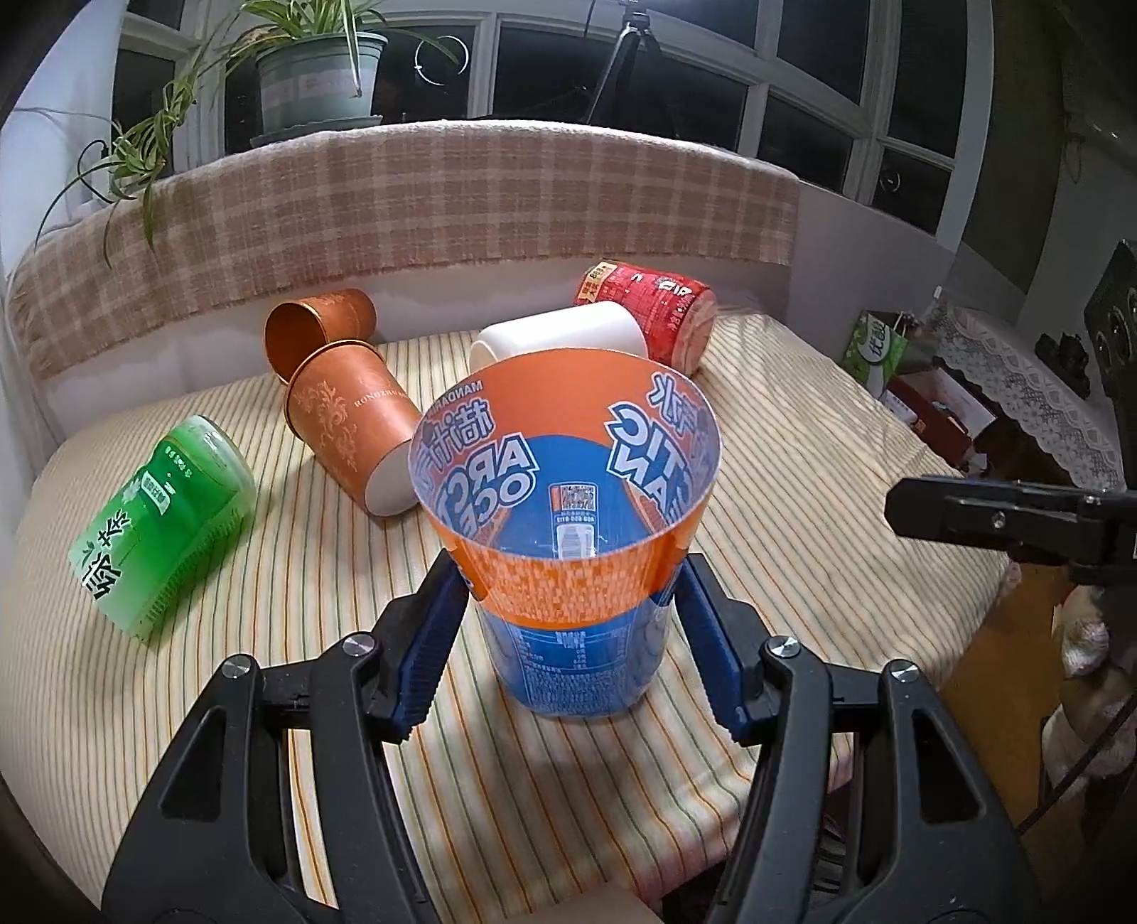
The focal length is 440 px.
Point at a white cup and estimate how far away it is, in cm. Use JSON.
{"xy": [605, 325], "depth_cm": 25.8}
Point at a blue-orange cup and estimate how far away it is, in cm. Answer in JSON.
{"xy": [562, 473], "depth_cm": 13.1}
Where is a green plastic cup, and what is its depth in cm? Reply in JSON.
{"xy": [195, 492], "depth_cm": 15.4}
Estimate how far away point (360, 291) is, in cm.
32.8
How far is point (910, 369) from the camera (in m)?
0.63
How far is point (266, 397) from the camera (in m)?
0.29
